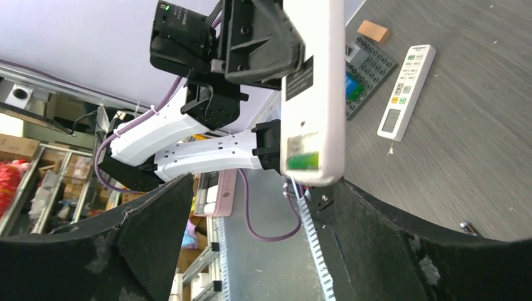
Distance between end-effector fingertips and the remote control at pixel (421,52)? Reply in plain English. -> Around 38.4 cm to the remote control at pixel (421,52).
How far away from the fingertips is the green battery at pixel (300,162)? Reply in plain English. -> I estimate 2.5 cm.
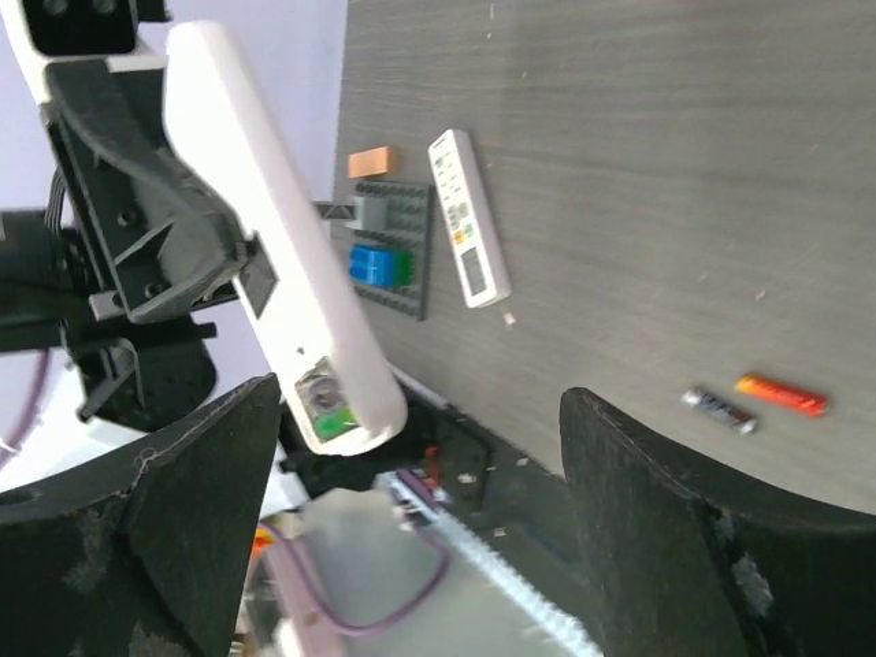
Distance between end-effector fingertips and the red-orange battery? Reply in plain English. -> Around 24.8 cm to the red-orange battery.
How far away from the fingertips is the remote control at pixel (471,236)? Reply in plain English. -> I estimate 34.5 cm.
